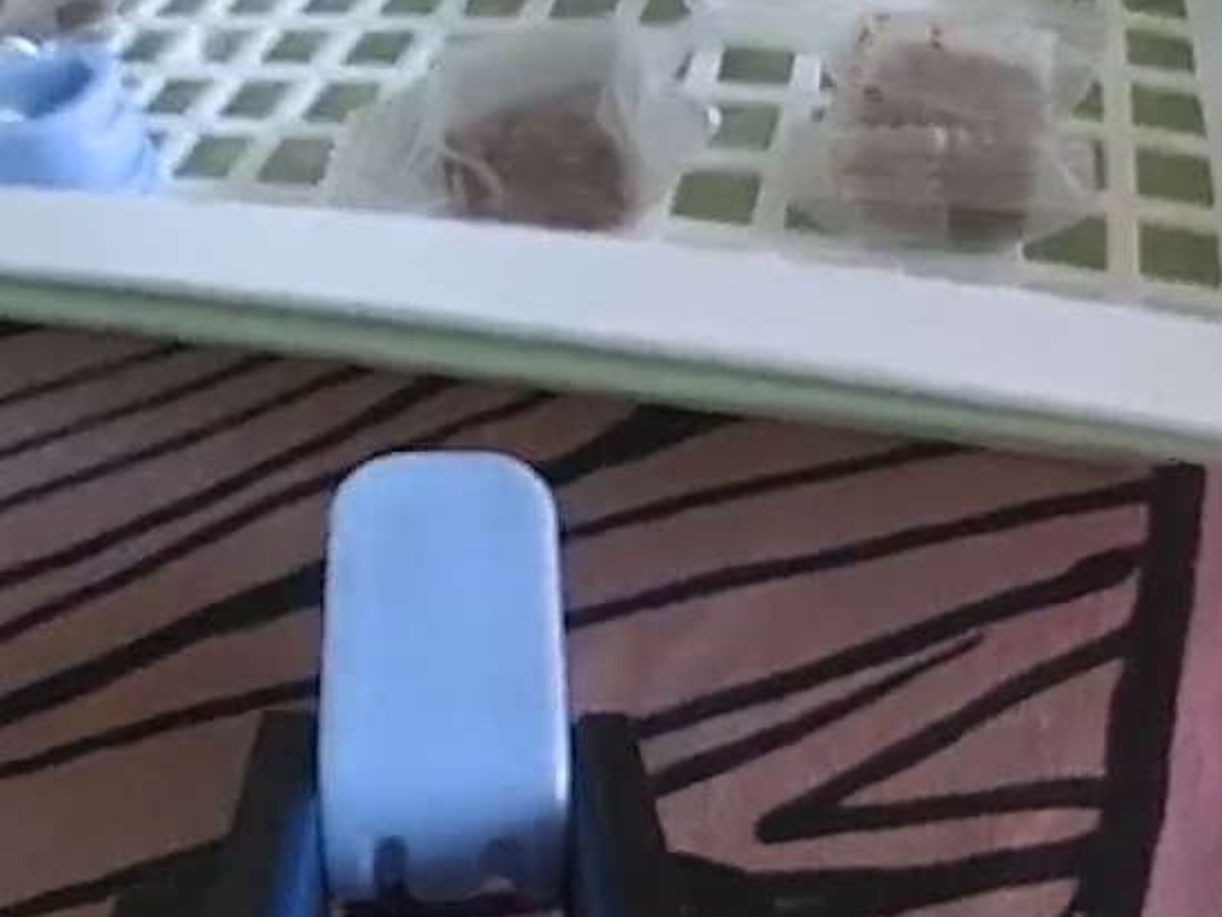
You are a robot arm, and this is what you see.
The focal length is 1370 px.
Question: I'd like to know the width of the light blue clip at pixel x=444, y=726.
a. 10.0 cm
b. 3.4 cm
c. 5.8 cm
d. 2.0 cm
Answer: d. 2.0 cm

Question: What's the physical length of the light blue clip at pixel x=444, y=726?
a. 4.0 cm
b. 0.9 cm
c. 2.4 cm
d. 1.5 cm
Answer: a. 4.0 cm

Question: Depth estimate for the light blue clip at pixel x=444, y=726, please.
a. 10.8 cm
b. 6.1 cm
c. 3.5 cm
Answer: a. 10.8 cm

